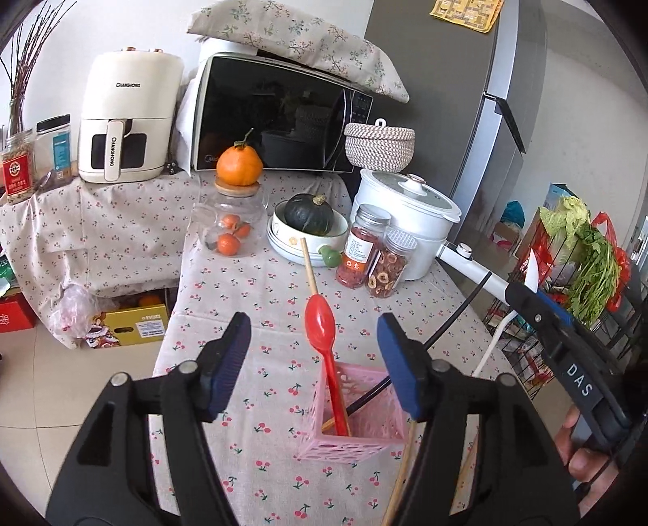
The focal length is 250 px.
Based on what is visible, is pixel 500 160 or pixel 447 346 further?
pixel 500 160

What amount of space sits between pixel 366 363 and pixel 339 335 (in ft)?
0.19

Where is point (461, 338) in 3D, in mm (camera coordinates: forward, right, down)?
(396, 285, 161)

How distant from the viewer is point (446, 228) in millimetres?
433

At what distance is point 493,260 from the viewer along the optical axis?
1707mm

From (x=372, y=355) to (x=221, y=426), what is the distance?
0.749ft

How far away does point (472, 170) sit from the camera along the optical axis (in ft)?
1.86

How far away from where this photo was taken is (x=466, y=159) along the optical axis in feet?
1.89

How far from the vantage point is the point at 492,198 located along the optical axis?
751 millimetres

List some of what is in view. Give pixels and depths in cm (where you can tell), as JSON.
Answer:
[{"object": "bowl", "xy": [314, 241], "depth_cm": 42.9}, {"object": "red spoon", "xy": [322, 324], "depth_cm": 16.9}, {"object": "wooden chopstick", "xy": [309, 267]}, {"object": "pink perforated basket", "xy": [357, 441], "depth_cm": 14.1}, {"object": "white electric pot", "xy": [409, 219], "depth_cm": 41.8}, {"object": "black chopstick", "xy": [446, 328], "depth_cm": 19.1}]

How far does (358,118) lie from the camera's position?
589 millimetres

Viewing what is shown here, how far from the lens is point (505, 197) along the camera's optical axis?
0.95 metres

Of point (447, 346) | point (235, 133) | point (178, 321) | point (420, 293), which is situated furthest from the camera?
point (420, 293)

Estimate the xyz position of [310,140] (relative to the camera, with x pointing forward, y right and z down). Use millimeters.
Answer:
(575, -6, -284)

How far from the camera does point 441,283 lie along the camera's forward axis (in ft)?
1.78

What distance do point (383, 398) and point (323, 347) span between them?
3.96 inches

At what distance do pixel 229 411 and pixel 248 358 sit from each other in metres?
0.08

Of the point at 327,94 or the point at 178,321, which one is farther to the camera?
the point at 327,94
